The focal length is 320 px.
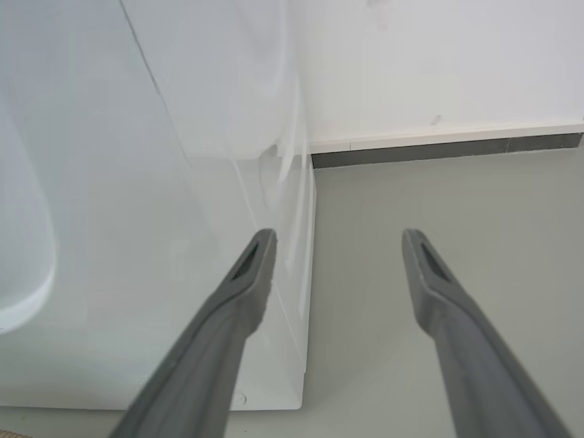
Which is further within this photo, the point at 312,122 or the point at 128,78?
the point at 312,122

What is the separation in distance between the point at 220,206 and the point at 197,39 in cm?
9.8

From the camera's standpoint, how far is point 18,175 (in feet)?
0.673

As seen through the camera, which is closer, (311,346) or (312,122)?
(311,346)

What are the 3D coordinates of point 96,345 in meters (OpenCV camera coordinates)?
(-0.178, 0.116, 0.313)

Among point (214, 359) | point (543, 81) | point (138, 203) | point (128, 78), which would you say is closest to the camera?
point (214, 359)

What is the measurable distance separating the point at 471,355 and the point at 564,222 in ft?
2.341

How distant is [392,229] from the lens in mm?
652

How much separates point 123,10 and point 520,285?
611 millimetres

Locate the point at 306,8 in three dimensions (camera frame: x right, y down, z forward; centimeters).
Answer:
(2.8, -42.4, 64.2)

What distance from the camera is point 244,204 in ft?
0.828

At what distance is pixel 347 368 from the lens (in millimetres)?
463

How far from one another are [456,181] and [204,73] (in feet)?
2.254

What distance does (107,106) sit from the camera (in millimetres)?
148

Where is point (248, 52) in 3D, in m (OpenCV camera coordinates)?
(-0.040, -0.153, 0.300)

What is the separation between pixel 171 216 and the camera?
190 mm

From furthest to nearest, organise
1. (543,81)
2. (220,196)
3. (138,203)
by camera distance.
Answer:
(543,81), (220,196), (138,203)

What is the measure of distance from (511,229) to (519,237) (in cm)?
2.2

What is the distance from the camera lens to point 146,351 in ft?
1.029

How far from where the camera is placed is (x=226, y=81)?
0.769ft

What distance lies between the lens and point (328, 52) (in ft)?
2.257

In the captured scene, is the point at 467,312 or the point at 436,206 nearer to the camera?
the point at 467,312

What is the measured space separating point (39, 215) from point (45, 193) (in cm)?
5.1
